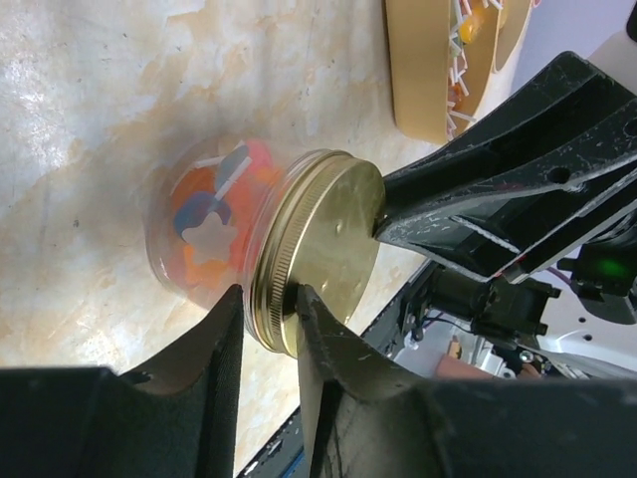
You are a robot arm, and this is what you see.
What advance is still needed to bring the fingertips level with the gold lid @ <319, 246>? 1.7 centimetres
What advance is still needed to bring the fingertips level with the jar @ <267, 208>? 2.1 centimetres
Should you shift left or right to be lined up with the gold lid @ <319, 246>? right
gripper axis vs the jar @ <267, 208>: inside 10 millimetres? nope
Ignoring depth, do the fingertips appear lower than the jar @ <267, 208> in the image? yep
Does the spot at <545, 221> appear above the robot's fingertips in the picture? yep
